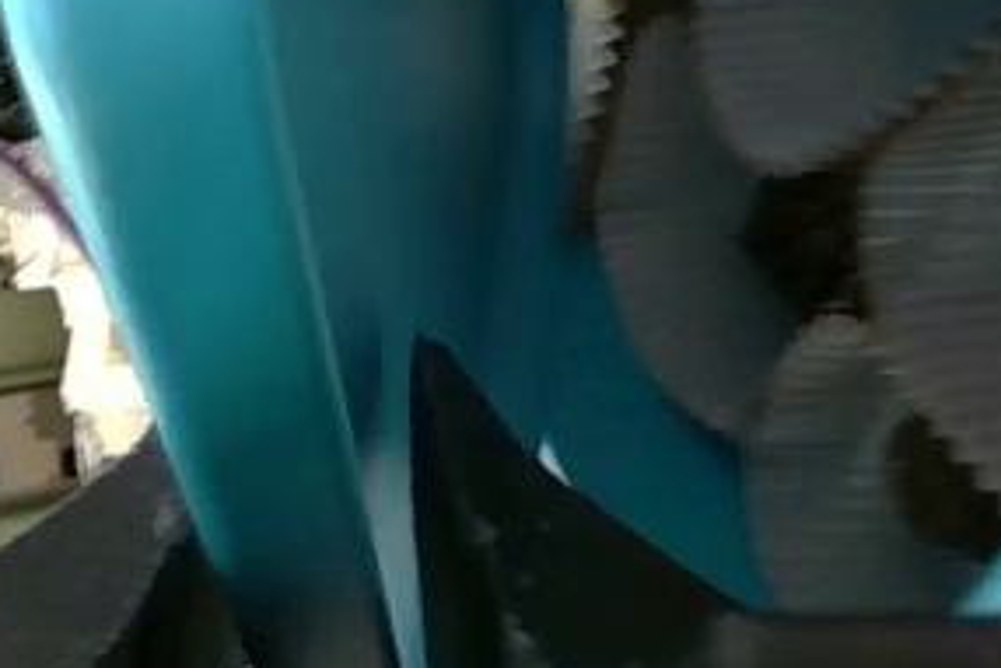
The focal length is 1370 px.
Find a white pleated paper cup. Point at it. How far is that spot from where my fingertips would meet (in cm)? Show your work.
Where the fingertips would meet: pixel (329, 373), depth ≈ 14.9 cm
White pleated paper cup: pixel (708, 320), depth ≈ 24.5 cm
Ahead = object depth - fingertip depth = 24.5 - 14.9 = 9.6 cm
Right of the fingertips ≈ 6.7 cm
Down from the fingertips ≈ 0.4 cm
Straight-line distance = √(ahead² + right² + down²) = √(9.6² + 6.7² + 0.4²) = 11.7 cm
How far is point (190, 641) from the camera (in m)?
0.100
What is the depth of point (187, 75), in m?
0.080
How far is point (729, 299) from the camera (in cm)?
24.3
